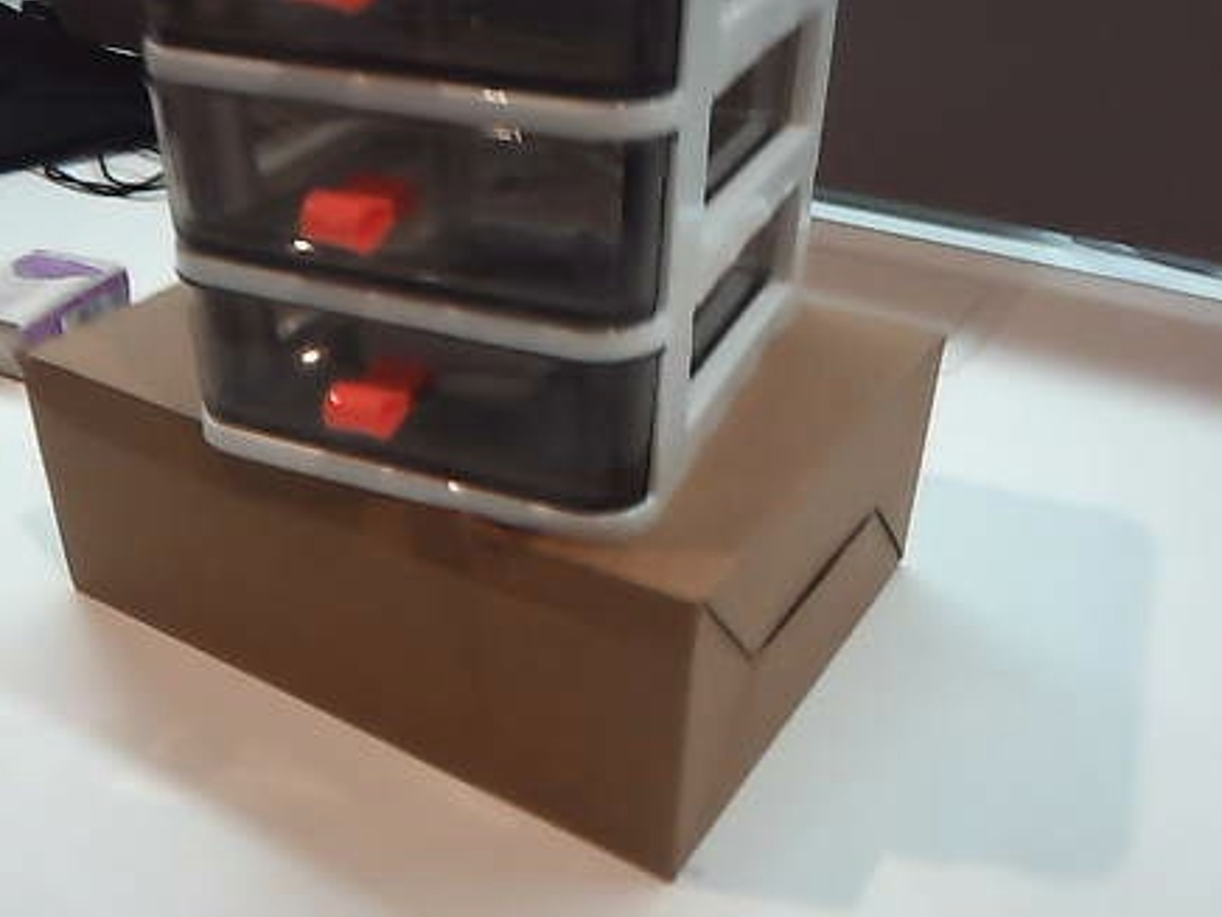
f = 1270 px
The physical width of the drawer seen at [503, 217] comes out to thirty-eight millimetres.
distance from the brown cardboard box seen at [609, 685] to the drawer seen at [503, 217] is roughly one hundred sixteen millimetres
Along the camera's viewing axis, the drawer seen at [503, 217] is two hundred seventy-two millimetres out.
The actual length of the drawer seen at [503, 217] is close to one hundred fifteen millimetres.
